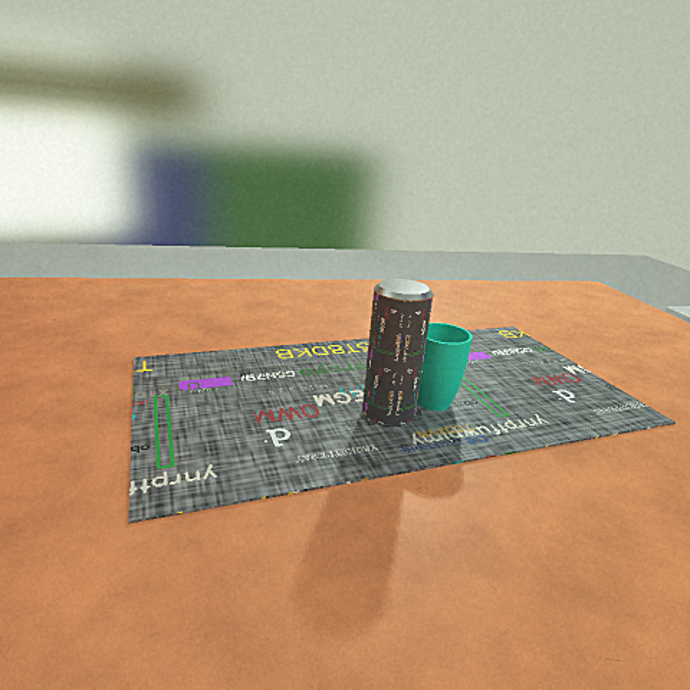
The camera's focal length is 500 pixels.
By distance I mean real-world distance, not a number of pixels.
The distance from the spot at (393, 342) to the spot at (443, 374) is 8 centimeters.
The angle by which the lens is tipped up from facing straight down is 66 deg.
